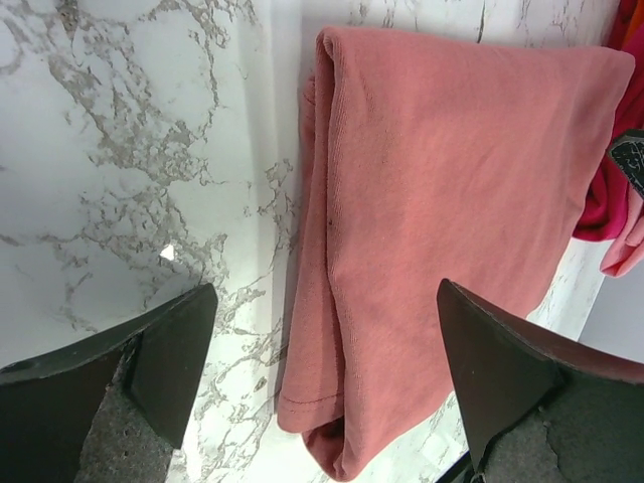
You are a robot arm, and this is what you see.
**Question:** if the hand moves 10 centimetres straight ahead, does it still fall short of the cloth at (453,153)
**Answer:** no

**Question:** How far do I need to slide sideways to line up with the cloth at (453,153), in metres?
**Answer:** right: 0.056

